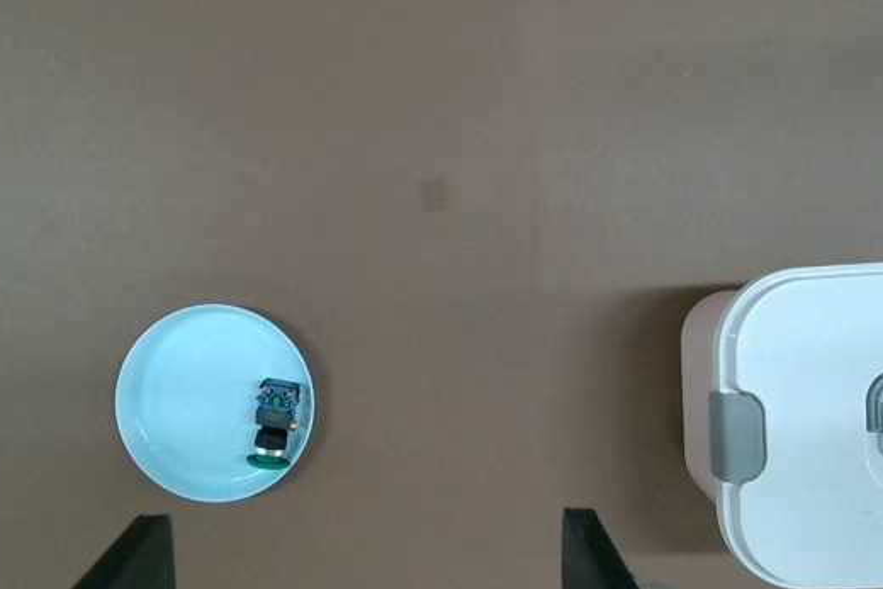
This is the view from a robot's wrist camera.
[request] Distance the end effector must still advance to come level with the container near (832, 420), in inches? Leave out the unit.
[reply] 12
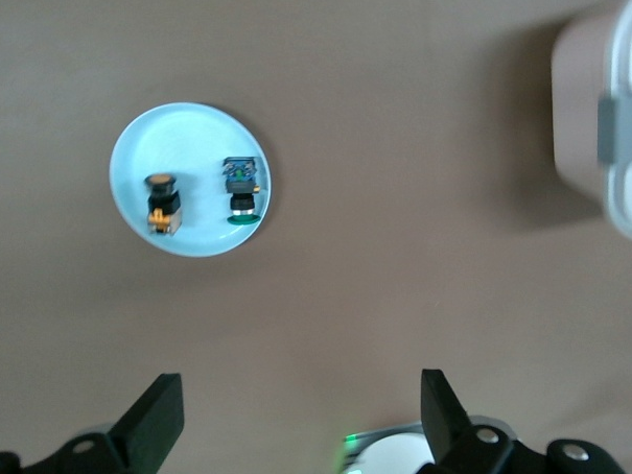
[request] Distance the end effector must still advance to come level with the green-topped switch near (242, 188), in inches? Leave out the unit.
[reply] 12
